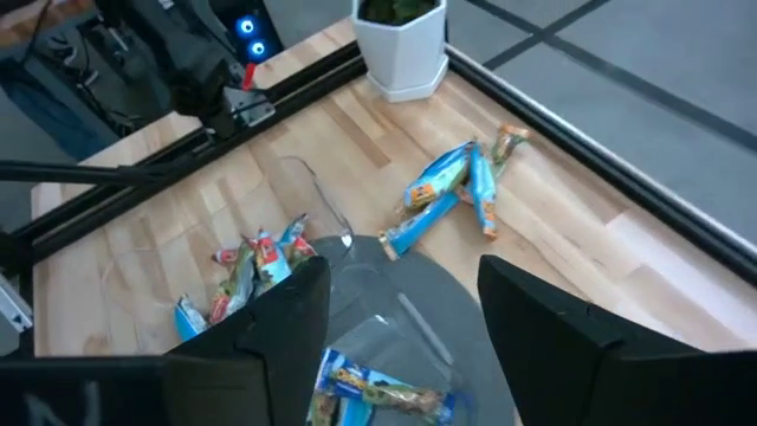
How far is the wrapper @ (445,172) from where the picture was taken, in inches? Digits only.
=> 18.9
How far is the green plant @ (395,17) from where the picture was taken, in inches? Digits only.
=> 20.7
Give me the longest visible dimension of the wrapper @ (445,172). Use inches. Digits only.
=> 4.1
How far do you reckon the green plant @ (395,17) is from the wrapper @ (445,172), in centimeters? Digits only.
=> 23.0
